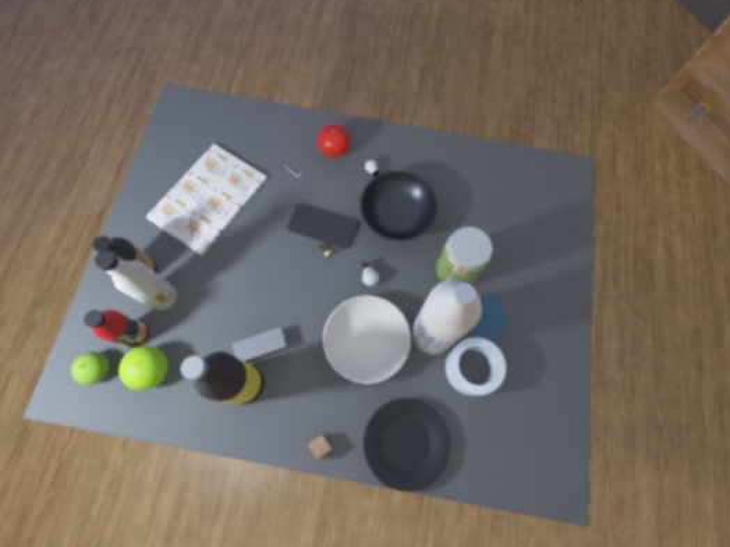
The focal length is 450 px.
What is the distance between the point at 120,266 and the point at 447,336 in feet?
1.832

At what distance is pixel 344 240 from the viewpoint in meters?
1.003

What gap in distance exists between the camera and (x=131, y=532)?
158.7cm

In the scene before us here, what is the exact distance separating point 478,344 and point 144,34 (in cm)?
232.1

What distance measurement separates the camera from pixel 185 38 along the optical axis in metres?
2.252

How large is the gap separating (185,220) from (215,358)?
0.423 meters

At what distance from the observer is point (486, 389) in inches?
34.16

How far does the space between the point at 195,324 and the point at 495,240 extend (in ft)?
2.206

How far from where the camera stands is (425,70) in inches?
86.90

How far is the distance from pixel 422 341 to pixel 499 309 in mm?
205

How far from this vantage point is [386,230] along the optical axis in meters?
1.011

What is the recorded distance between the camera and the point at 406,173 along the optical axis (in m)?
1.014

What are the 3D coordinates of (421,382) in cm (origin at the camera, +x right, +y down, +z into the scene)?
(11.5, 21.9, 91.8)

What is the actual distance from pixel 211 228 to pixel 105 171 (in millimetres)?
1333

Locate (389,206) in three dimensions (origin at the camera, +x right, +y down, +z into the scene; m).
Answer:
(0.058, -0.154, 1.034)

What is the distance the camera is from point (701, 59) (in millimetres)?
1907

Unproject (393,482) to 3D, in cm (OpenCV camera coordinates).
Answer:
(5.4, 38.5, 84.7)

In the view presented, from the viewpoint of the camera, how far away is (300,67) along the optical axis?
220.3 centimetres

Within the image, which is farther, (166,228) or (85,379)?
(166,228)
